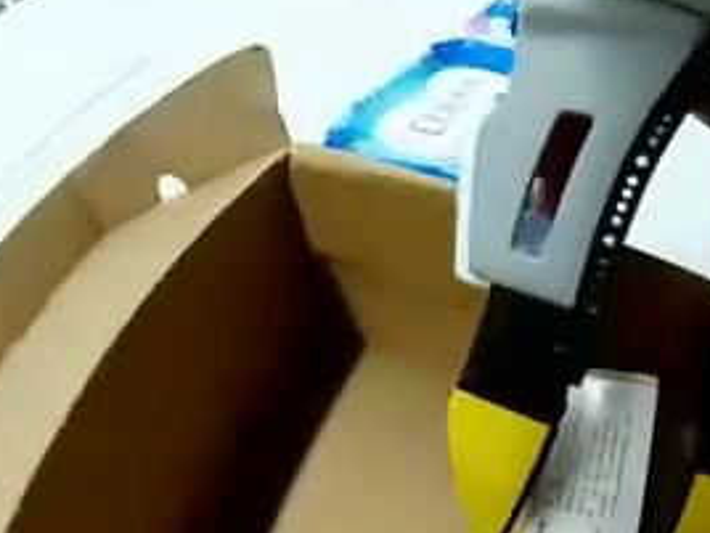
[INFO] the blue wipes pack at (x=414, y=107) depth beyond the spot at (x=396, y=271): 111 millimeters
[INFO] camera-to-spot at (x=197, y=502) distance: 166 millimeters
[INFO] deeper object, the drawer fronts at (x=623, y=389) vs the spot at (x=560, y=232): Not visible
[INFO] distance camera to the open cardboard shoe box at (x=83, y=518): 121 millimeters
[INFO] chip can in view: No
